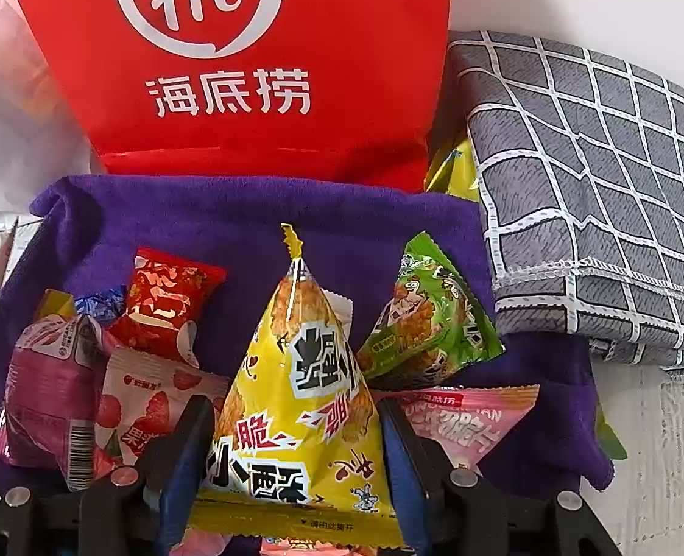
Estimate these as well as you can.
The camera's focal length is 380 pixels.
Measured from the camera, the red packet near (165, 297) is 17 cm away.
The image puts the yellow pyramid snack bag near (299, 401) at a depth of 8 cm.
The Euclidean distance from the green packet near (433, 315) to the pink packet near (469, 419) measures 4 cm.
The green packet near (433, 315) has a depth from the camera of 14 cm.
